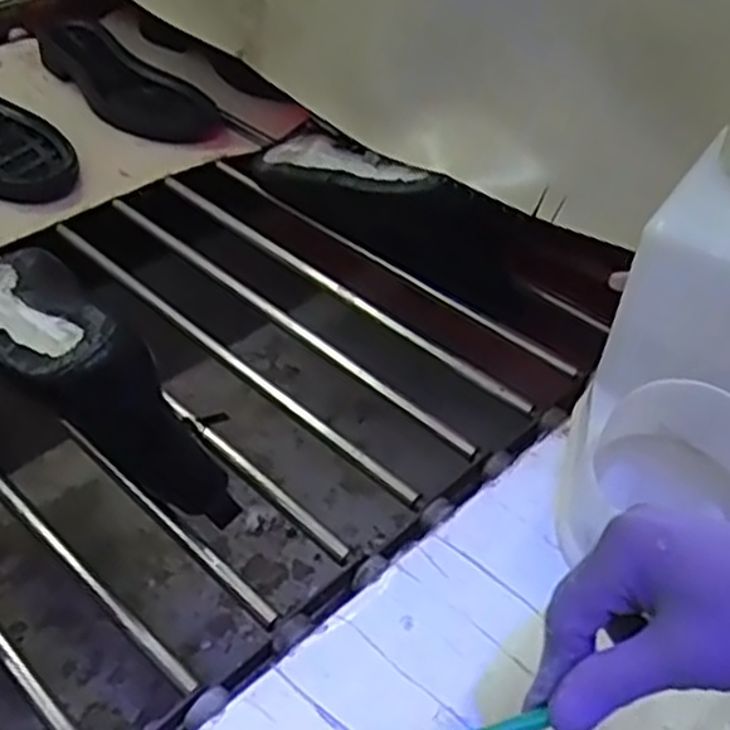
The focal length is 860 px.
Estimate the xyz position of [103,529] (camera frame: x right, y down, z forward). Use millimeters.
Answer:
(-216, 135, 714)

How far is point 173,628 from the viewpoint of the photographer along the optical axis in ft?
2.132

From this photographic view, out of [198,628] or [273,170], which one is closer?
[198,628]

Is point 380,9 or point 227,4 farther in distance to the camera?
point 227,4

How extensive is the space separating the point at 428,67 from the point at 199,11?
341 millimetres

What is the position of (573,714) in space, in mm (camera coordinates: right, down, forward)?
(81, 135, 341)

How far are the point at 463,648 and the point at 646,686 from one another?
0.127 metres

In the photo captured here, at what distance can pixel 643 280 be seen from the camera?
464 millimetres

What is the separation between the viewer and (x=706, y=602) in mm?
313

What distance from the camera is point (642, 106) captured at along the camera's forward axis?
591 millimetres

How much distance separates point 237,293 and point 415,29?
246mm

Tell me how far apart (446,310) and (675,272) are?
0.267m

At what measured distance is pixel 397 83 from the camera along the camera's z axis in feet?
2.103

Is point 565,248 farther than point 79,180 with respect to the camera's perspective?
No

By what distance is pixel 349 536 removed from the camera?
72.3cm

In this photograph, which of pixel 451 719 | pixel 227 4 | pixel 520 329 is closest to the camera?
pixel 451 719

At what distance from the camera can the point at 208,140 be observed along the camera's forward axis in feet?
2.774

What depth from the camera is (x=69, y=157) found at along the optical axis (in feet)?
2.600

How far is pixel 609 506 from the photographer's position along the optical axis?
0.443 m

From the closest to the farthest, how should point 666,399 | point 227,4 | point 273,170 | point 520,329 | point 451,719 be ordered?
point 451,719, point 666,399, point 520,329, point 273,170, point 227,4

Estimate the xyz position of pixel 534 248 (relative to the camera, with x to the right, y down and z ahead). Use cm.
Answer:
(12.3, -8.5, 62.3)

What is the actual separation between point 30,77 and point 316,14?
0.417m

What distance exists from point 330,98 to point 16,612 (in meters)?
0.464
